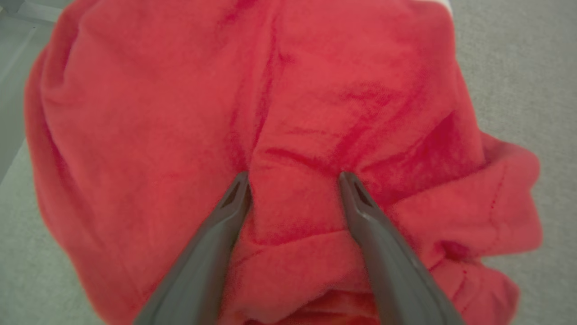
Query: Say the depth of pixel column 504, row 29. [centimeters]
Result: Approximately 11.6 centimeters.
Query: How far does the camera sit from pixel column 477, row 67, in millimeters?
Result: Approximately 106 millimeters.
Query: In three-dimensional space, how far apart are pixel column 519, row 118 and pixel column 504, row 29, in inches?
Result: Approximately 2.3 inches.
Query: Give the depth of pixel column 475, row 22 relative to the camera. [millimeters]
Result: Approximately 115 millimeters.
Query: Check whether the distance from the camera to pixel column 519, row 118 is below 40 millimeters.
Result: No.
